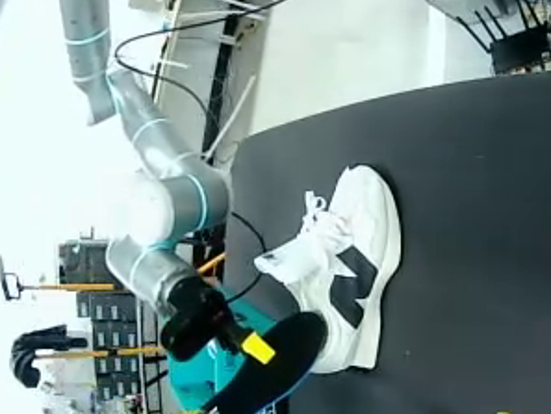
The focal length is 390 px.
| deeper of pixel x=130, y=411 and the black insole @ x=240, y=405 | pixel x=130, y=411 |
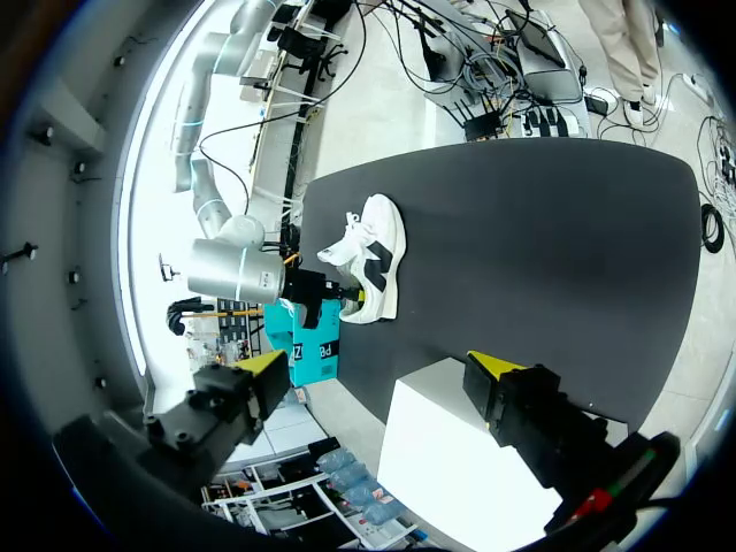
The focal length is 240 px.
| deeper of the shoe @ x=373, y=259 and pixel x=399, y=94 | pixel x=399, y=94 |
